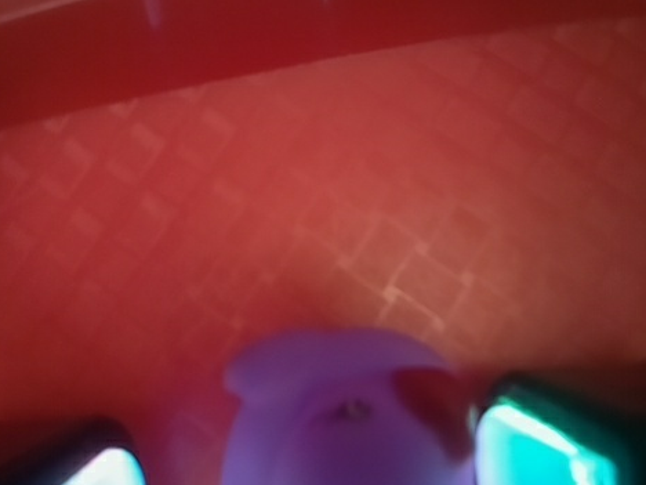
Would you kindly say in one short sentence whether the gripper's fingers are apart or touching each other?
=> The gripper's fingers are apart.
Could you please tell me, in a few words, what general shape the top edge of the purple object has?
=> Rounded and curved
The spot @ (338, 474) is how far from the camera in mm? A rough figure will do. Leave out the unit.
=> 61
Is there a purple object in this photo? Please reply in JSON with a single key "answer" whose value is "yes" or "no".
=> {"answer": "yes"}
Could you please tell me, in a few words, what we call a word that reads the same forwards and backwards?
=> A palindrome
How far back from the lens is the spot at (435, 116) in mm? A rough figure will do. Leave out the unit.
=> 73
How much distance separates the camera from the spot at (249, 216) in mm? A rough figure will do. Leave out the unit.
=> 70
